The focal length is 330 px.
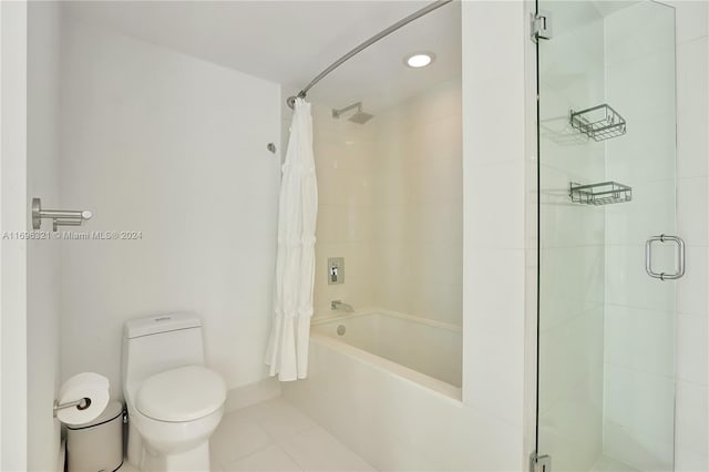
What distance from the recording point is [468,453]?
49.1 inches

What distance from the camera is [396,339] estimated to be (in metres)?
2.58

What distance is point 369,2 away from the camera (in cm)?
158

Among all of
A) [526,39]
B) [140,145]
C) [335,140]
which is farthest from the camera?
[335,140]

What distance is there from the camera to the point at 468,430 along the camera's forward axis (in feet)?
4.11

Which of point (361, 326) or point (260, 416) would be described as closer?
point (260, 416)

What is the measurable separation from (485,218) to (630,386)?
1065 mm

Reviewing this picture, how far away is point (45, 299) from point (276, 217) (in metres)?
1.49

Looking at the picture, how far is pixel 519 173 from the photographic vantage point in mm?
1122

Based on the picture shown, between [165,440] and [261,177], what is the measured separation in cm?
160

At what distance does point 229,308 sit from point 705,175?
2494 mm

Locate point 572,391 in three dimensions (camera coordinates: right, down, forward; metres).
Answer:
(0.86, 0.62, 1.31)

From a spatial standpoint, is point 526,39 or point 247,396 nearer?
point 526,39

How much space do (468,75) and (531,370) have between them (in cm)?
109

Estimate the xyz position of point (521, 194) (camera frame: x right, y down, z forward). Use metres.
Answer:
(0.56, -0.14, 1.12)

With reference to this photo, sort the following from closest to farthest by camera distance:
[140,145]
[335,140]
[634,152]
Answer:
[634,152] < [140,145] < [335,140]

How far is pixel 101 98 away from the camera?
178 centimetres

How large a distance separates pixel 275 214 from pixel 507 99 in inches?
67.0

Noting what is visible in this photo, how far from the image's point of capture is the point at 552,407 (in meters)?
1.19

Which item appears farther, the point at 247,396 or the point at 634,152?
the point at 247,396

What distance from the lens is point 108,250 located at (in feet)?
5.92

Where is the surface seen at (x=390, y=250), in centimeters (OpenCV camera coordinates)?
(30, 13, 277)

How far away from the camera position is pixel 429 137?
2.46 metres
